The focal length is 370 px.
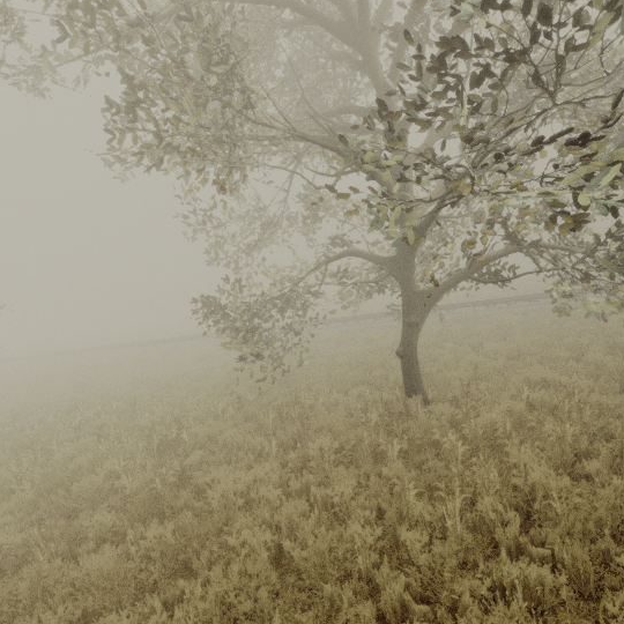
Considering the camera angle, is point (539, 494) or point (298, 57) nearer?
point (539, 494)

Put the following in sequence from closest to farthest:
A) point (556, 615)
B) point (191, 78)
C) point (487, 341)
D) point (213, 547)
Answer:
point (556, 615) → point (213, 547) → point (191, 78) → point (487, 341)

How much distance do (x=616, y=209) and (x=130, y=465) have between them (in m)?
8.53

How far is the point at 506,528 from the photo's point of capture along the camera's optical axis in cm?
431

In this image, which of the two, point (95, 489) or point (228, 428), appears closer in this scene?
point (95, 489)

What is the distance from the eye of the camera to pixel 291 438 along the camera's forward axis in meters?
8.07

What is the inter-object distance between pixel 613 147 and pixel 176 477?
12.0m

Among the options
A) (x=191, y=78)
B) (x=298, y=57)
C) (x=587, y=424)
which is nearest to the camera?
(x=191, y=78)

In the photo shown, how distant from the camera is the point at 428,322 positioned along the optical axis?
19.8 m

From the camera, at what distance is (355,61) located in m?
8.60

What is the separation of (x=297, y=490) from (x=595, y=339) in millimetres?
10562

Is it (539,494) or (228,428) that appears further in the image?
(228,428)

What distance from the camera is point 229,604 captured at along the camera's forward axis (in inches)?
152

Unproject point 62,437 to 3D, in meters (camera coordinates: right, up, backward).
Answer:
(-6.39, -3.22, -9.53)

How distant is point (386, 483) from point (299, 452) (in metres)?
1.93

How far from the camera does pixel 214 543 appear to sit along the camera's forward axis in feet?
15.5

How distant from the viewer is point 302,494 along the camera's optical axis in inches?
245

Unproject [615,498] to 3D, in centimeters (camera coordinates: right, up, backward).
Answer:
(377, -232, -459)

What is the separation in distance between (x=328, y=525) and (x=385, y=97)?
8.36m

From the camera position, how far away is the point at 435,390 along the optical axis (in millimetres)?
9439

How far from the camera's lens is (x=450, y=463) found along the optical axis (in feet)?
20.6

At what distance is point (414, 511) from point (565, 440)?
2820 millimetres

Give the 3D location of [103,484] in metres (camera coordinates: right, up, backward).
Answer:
(-3.99, -3.31, -7.10)
